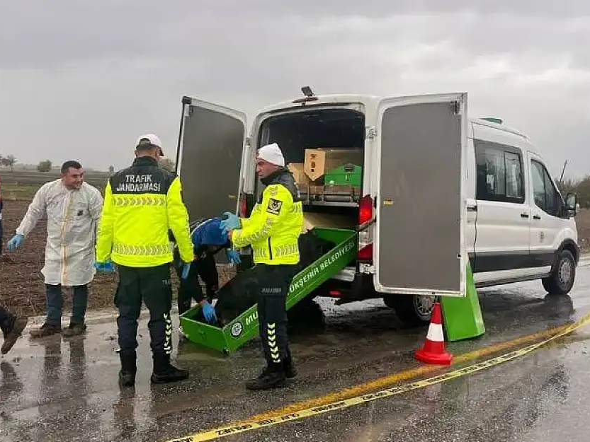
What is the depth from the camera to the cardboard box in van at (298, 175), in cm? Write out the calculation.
Edges: (292, 162), (306, 187)
Actual size across the line of sight ≈ 31.1 cm
Apparent size = √((306 - 292)² + (187 - 162)²) = 29 px
Focal length ≈ 600 px
Distance from the camera = focal length · actual size / apparent size = 600 · 31.1 / 29 = 643.4 cm
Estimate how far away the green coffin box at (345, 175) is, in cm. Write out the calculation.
Edges: (324, 175), (361, 177)
Actual size across the line of sight ≈ 38.5 cm
Apparent size = √((361 - 324)² + (177 - 175)²) = 37 px
Distance from the camera = focal length · actual size / apparent size = 600 · 38.5 / 37 = 624.3 cm
